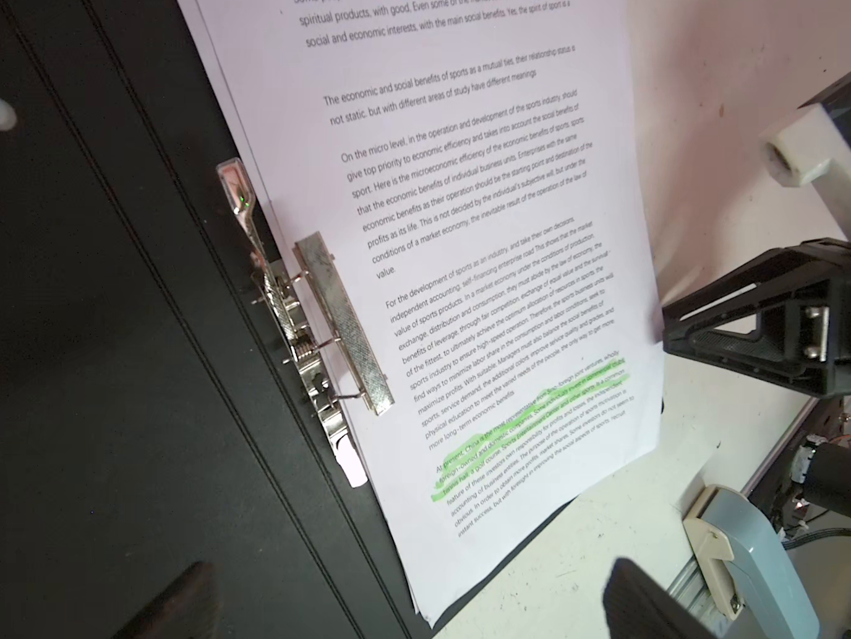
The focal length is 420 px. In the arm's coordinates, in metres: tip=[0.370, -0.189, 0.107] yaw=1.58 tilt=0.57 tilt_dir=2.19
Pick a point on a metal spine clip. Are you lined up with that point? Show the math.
Metal spine clip: at (276, 283)
Going straight down, the gripper lands at: (296, 451)
Gap right in the picture ≈ -0.006 m
Gap up in the picture ≈ 0.066 m
Picture right, in the arm's axes = (cos(yaw), sin(yaw)) = (cos(1.58), sin(1.58)) = (-0.009, 1.000)
Picture up, in the arm's axes = (-sin(yaw), cos(yaw)) = (-1.000, -0.009)
Move = gap right × picture right + gap up × picture up = -0.006 × (-0.009, 1.000) + 0.066 × (-1.000, -0.009) = (-0.066, -0.007) m
New position = tip + move = (0.370, -0.189) + (-0.066, -0.007) = (0.304, -0.196) m
Distance to move = √((-0.066)² + (-0.007)²) = 0.066 m
Lined up (within 0.02 m)? 0.066 ≥ 0.02, so no
